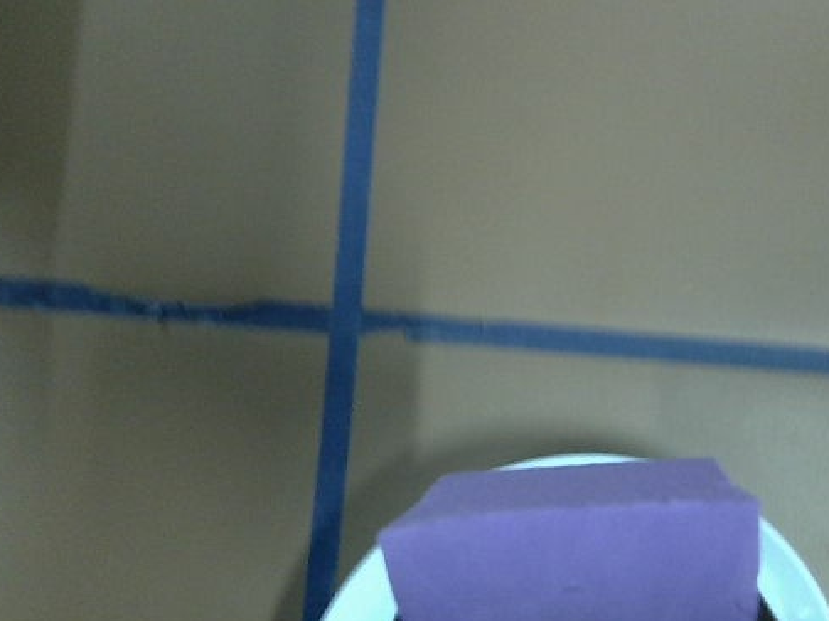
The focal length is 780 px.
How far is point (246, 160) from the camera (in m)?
0.269
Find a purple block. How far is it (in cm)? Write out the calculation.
Position in the image: (568, 594)
Edge pixels: (395, 592), (757, 592)
Apparent size = 757 - 395 = 362 px
Real size ≈ 5.9 cm
Distance = focal length × real size / apparent size = 780 × 5.9 / 362 = 12.7 cm
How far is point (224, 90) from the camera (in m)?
0.268
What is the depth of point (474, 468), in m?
0.279
